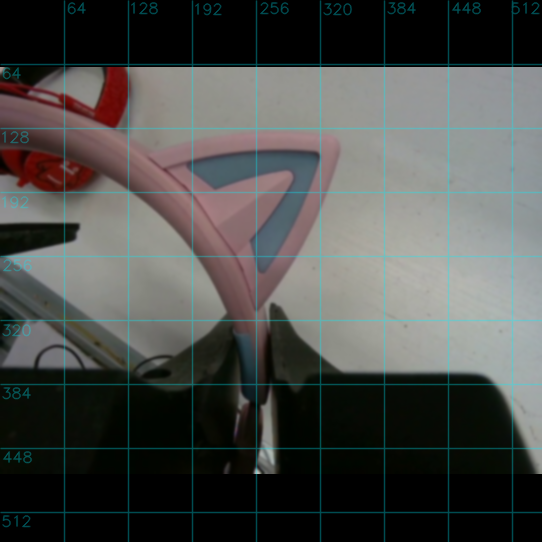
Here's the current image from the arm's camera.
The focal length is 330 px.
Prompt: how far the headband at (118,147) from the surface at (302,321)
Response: ~24.4 cm

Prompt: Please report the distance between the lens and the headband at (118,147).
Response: ~8.4 cm

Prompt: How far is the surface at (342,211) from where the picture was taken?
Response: ~30.7 cm

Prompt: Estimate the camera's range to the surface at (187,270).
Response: ~33.9 cm

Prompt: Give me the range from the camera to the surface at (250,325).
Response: ~10.1 cm

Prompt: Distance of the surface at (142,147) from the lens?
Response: ~8.9 cm

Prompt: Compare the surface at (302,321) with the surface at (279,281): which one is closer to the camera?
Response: The surface at (279,281)

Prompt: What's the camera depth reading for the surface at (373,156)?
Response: ~30.4 cm

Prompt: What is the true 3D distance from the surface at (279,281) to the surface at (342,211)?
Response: ~22.6 cm

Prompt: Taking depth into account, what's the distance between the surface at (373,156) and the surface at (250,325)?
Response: ~25.9 cm

